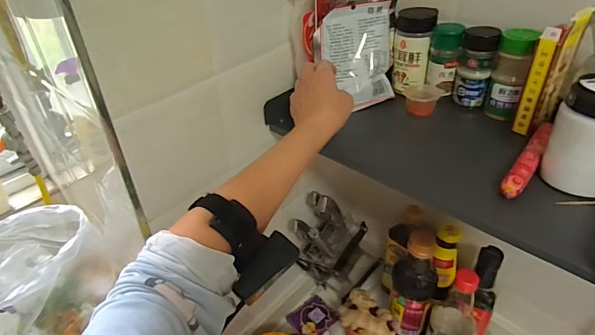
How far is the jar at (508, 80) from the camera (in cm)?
49.9
